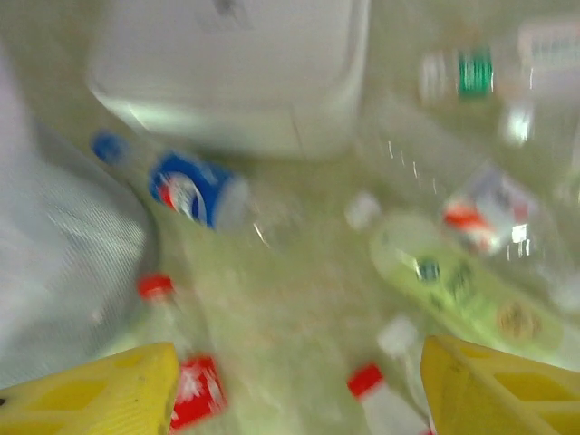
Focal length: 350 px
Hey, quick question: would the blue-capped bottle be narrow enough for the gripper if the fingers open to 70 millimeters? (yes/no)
Yes
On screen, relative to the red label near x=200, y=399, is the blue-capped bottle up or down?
Up
